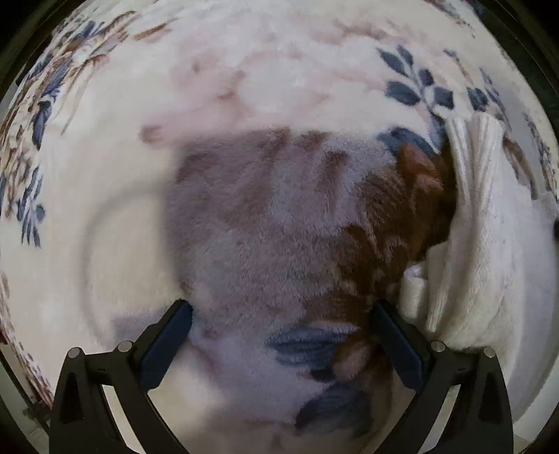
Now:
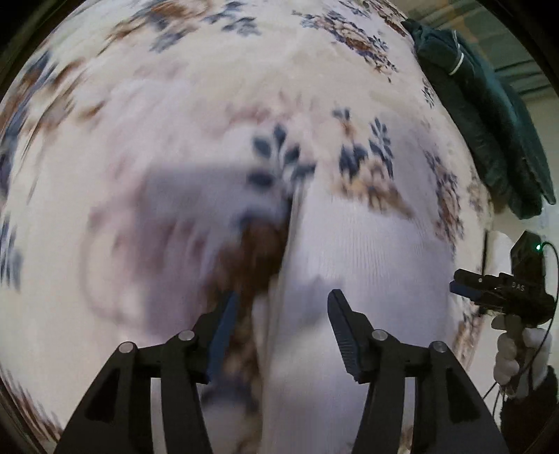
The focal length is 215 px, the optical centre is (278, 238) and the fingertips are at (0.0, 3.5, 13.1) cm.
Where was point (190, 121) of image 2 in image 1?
[292, 26]
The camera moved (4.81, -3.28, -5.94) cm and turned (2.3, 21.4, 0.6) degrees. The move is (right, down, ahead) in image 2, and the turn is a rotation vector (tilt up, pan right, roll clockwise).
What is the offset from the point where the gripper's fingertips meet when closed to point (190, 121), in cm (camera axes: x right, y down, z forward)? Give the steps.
Match in image 1: (292, 26)
Lens distortion: too large to triangulate
Depth by eye ~ 14.2 cm
Right of the camera ~ -7.1 cm
Down from the camera ~ -9.4 cm
From the fingertips = (right, down, depth) - fingertips = (-7.1, -9.4, 14.2) - (0.0, 3.5, 13.1) = (-7.1, -12.9, 1.1) cm
Between the fingers? no
